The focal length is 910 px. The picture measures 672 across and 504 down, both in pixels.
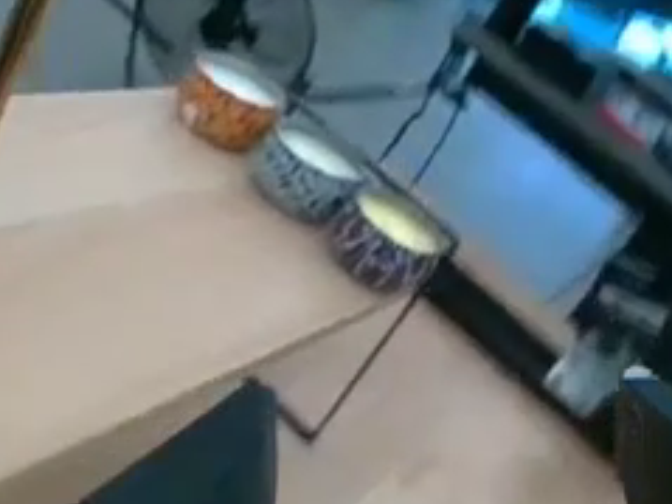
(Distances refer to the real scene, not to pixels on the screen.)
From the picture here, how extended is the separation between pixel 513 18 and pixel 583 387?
0.573m

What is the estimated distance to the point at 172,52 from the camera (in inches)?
119.49

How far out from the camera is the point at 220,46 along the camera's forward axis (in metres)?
3.018

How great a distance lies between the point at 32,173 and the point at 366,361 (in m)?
0.370

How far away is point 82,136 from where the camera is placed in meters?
0.478

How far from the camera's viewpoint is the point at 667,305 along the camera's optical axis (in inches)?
24.58

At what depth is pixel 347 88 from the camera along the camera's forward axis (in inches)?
151.90

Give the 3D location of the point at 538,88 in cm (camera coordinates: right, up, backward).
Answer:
(26.2, 21.1, -117.3)

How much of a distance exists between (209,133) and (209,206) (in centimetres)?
6.7

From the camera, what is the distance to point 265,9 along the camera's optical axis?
9.790 feet

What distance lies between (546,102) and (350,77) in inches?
113.56

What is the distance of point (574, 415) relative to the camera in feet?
2.699

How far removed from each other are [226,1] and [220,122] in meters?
2.524

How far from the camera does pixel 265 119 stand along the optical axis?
0.539 m

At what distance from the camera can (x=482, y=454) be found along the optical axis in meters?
0.712

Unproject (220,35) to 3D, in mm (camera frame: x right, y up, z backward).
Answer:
(-376, 710, -2997)

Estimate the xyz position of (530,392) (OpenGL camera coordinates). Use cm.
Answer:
(17.7, -12.8, -82.7)

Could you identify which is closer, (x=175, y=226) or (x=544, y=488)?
(x=175, y=226)

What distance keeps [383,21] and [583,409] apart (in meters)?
4.355
